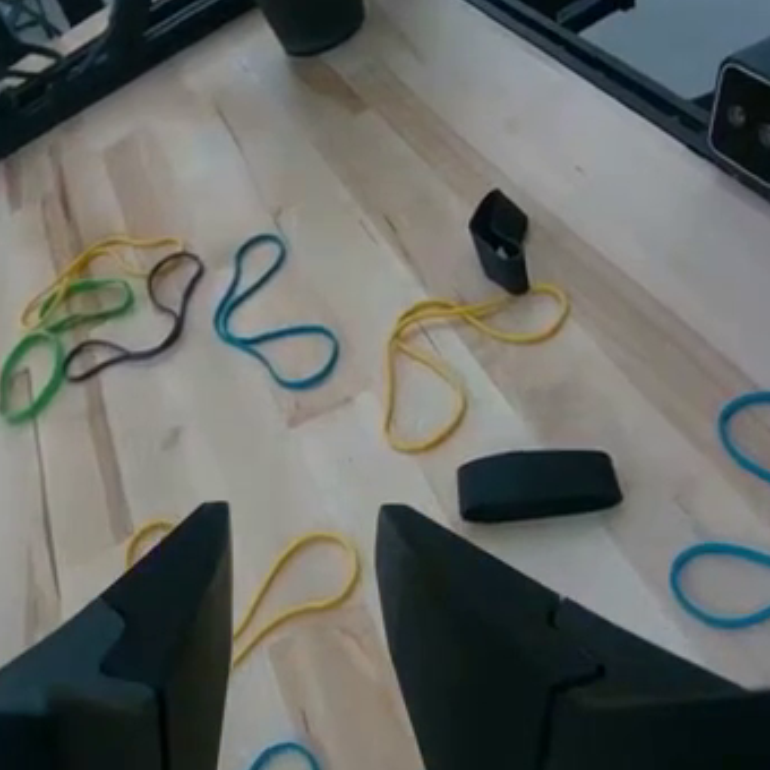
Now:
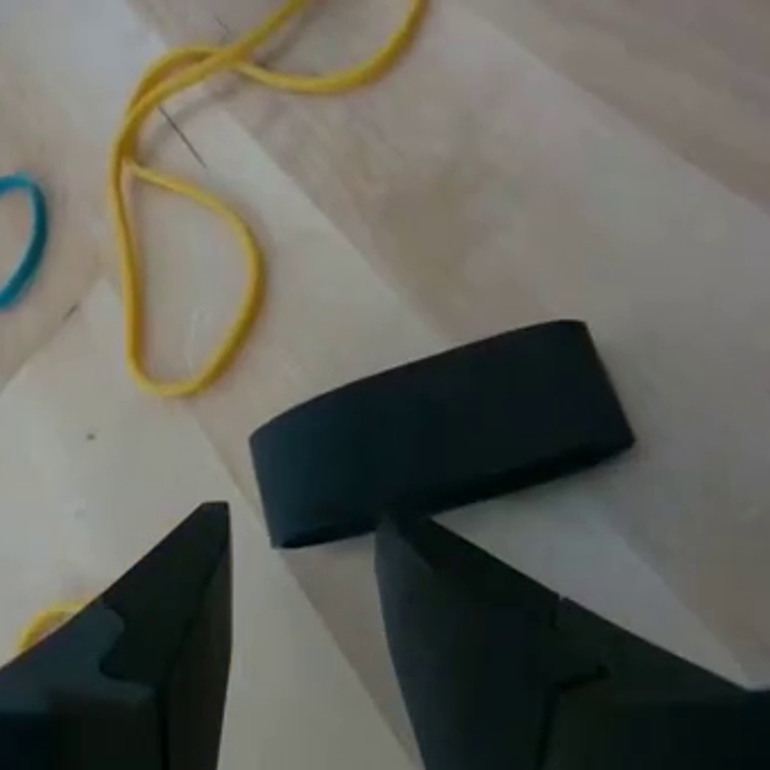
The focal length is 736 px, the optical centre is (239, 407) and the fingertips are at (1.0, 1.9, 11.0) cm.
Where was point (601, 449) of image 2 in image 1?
[609, 496]
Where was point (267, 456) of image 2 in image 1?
[462, 478]
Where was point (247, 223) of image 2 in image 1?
[460, 384]
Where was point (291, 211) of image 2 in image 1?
[482, 385]
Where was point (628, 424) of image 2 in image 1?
[620, 492]
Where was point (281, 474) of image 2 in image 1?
[467, 487]
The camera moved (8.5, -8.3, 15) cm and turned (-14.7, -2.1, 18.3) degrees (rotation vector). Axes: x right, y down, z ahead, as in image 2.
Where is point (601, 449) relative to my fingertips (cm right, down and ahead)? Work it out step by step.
In image 1: (609, 496)
Lens distortion: small
Corrected for the turn = (609, 496) rotated by (14.7, 2.1, -18.3) degrees = (631, 178)
Parallax in y = 178 − 449 = -271 px
Pixels from centre = 178 − 407 = -229 px
Depth = (focal length × move down − pixels from centre × move ahead) ÷ parallax = (736 × (-8.3) − (-229) × 15) ÷ (-271) = (-6108.8 − (-3435)) ÷ (-271) = -2673.8 ÷ (-271) = 9.9 cm
Right of the camera = (x − centre x) × depth ÷ focal length = (601 − 239) × 9.9 ÷ 736 = 4.9 cm
Down from the camera = (y − centre y) × depth ÷ focal length = (449 − 407) × 9.9 ÷ 736 = 0.6 cm
From the fingertips = (right, down, depth) − fingertips = (4.9, 0.6, 9.9) − (1.0, 1.9, 11.0) = (3.9, -1.3, -1.1) cm
Between the fingers? maybe
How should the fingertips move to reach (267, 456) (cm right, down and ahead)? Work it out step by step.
In image 1: (462, 478)
Lens distortion: small
Corrected for the turn = (462, 478) rotated by (14.7, 2.1, -18.3) degrees = (477, 210)
Parallax in y = 210 − 456 = -246 px
Pixels from centre = 210 − 407 = -197 px
Depth = (focal length × move down − pixels from centre × move ahead) ÷ parallax = (736 × (-8.3) − (-197) × 15) ÷ (-246) = (-6108.8 − (-2955)) ÷ (-246) = -3153.8 ÷ (-246) = 12.8 cm
Right of the camera = (x − centre x) × depth ÷ focal length = (267 − 239) × 12.8 ÷ 736 = 0.5 cm
Down from the camera = (y − centre y) × depth ÷ focal length = (456 − 407) × 12.8 ÷ 736 = 0.9 cm
From the fingertips = (right, down, depth) − fingertips = (0.5, 0.9, 12.8) − (1.0, 1.9, 11.0) = (-0.5, -1.0, 1.8) cm
Between the fingers? no
